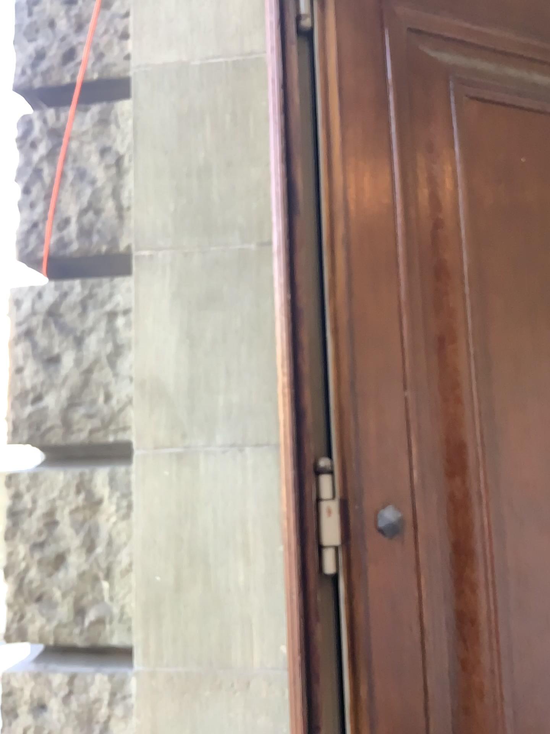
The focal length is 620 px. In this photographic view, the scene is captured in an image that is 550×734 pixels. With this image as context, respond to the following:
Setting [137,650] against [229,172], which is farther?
[229,172]

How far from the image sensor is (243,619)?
1.46 m

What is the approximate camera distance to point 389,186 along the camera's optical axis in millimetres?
1406

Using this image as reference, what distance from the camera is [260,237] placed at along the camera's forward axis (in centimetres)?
156

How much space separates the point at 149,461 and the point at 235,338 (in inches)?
14.5

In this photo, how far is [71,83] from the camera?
5.80ft

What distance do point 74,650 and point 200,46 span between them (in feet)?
5.33

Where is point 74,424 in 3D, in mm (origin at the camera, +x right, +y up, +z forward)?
(-529, -173, 1649)

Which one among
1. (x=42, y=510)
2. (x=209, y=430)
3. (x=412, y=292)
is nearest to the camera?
(x=412, y=292)

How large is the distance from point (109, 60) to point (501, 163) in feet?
3.60

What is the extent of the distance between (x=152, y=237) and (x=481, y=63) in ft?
3.07

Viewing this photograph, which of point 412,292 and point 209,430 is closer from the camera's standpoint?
point 412,292

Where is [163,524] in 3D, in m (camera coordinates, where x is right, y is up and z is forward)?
(-0.27, -0.40, 1.51)

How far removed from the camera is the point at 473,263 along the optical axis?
1.48 metres

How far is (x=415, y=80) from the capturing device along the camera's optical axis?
1.49 meters

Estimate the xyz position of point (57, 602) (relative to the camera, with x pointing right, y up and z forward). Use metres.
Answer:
(-0.56, -0.62, 1.60)

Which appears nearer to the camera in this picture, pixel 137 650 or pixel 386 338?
pixel 386 338

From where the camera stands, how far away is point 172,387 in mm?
1540

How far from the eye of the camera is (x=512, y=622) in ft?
4.53

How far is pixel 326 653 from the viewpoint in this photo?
4.20ft

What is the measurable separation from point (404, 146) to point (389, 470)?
29.5 inches

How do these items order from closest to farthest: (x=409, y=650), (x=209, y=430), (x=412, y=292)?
(x=409, y=650) → (x=412, y=292) → (x=209, y=430)

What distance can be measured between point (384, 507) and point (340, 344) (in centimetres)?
35
